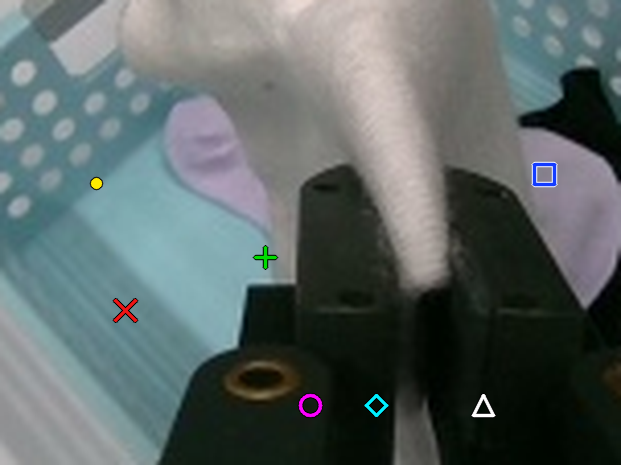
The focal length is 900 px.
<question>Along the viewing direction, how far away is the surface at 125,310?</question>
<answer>326 millimeters</answer>
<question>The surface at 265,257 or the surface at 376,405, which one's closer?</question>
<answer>the surface at 376,405</answer>
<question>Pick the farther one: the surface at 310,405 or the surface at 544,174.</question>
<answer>the surface at 544,174</answer>
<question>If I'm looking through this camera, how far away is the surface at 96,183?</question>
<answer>350 millimeters</answer>
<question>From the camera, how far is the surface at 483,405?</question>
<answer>76 millimeters</answer>
